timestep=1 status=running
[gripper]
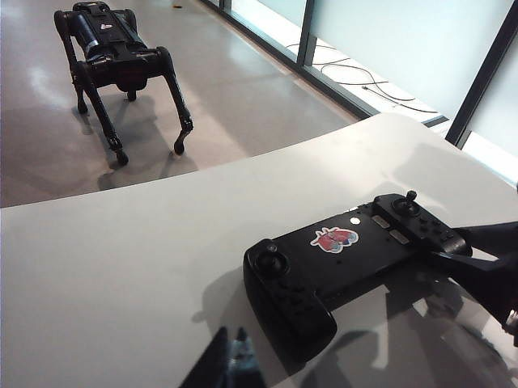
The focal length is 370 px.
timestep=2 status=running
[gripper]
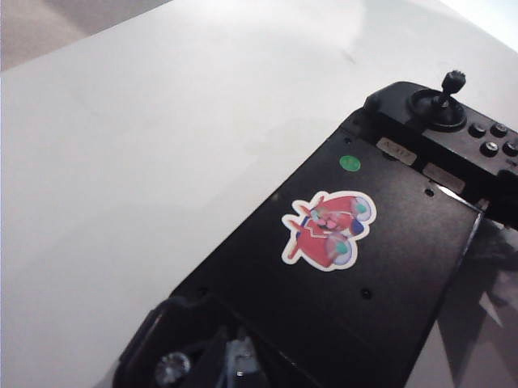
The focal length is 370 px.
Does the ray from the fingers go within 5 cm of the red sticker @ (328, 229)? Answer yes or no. yes
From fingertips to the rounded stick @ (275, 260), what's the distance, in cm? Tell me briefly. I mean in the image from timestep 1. Distance from the fingertips to the rounded stick @ (275, 260): 24.1 cm.
